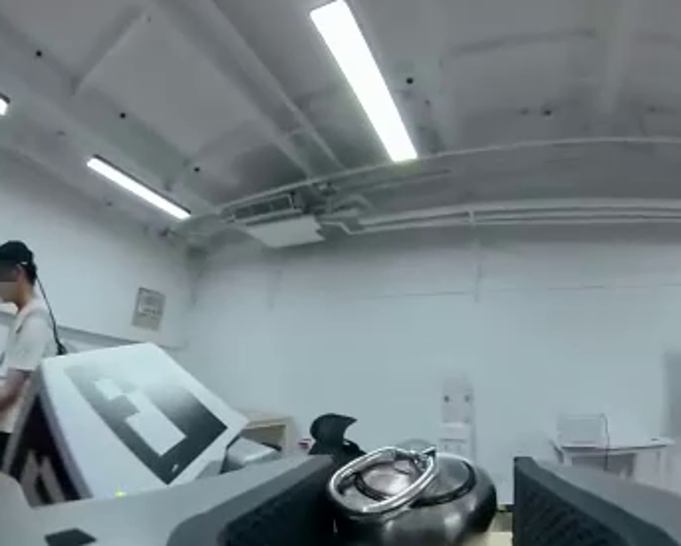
Query: From the camera's point of view, which is nearer: point (469, 80) or point (372, 215)? Answer in a sentence.
Result: Point (469, 80) is the nearer one.
Query: Any idea how far point (626, 82) is from point (338, 173) in m? Answer in a sentence.
Result: That's roughly 2.71 meters.
Query: What is the depth value of point (338, 173) in m? Tell me briefly.
Result: Approximately 2.66 meters.
Query: Distance of point (157, 334) from the lens in m? Answer in a sentence.
Result: I'd estimate 4.29 meters.
Query: how far past point (265, 126) is point (177, 265), depth-wise
Answer in m. Answer in a sentence.
Result: It's 2.01 meters deeper.
Query: Depth reading at point (626, 82) in m? Answer in a sentence.
Result: It's 1.66 meters away.
